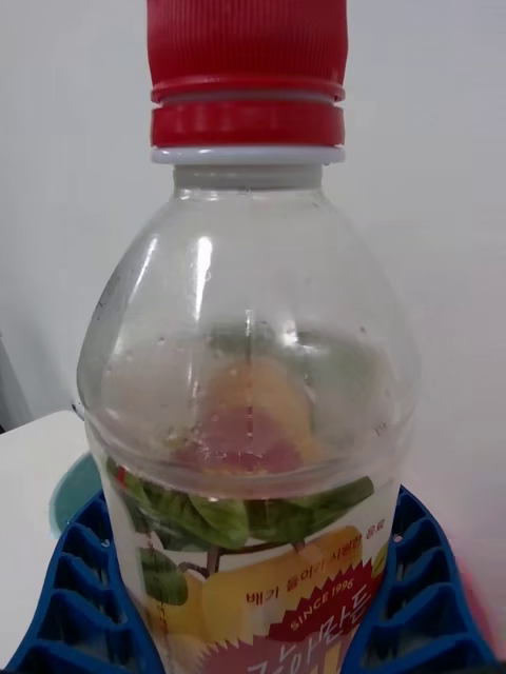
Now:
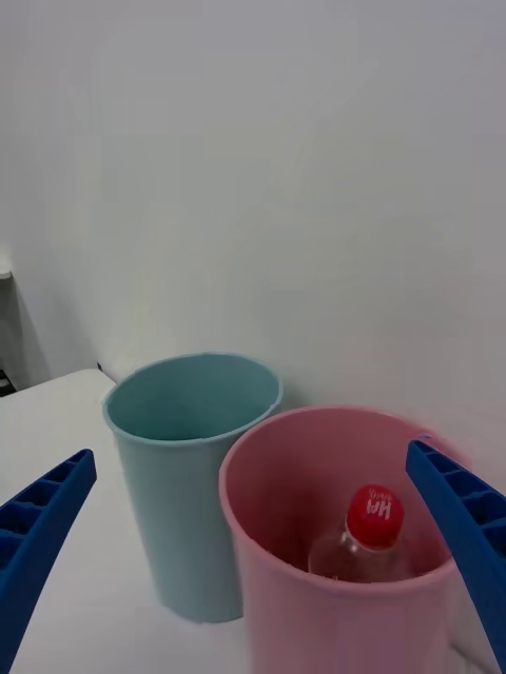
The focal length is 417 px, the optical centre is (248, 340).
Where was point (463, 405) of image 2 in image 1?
[469, 498]
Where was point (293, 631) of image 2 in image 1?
out of view
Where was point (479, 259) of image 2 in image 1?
[482, 339]
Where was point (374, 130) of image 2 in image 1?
[353, 185]
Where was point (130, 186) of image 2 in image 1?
[95, 228]
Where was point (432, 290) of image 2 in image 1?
[428, 368]
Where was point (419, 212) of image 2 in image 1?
[409, 280]
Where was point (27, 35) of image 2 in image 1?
out of view
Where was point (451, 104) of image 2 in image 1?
[442, 161]
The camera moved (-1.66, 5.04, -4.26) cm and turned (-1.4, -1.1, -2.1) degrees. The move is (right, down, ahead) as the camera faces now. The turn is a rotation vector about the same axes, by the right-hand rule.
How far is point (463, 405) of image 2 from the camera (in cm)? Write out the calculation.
Same point in image 1: (469, 498)
Lens distortion: small
Corrected for the turn = (469, 498) rotated by (1.4, 1.1, 2.1) degrees = (471, 496)
Disparity in y = 496 - 405 = 91 px
Pixels from centre = 496 - 340 = 156 px
Depth = (focal length · move down - pixels from centre · move ahead) / disparity = (417 · 5.04 - 156 · (-4.26)) / 91 = (2101.68 - (-664.56)) / 91 = 2766.24 / 91 = 30.4 cm
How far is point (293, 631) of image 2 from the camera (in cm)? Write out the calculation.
Same point in image 1: out of view, so can't triangulate
Depth by eye ≈ 23.6 cm
